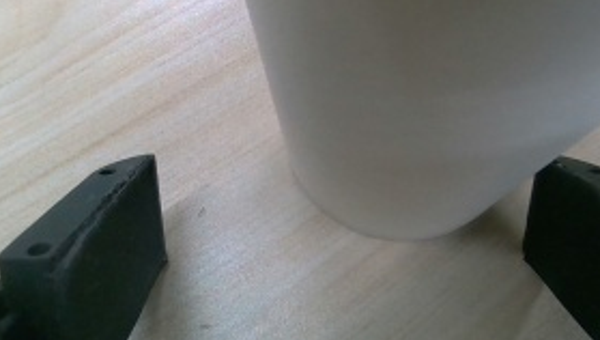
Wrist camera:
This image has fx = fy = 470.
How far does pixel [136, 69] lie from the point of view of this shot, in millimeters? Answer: About 129 mm
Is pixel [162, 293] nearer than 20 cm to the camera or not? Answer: Yes
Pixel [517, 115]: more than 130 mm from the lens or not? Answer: No
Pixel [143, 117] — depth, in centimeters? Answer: About 12.3 cm
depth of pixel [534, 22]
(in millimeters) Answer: About 44 mm
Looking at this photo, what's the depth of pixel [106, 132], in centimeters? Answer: About 12.0 cm
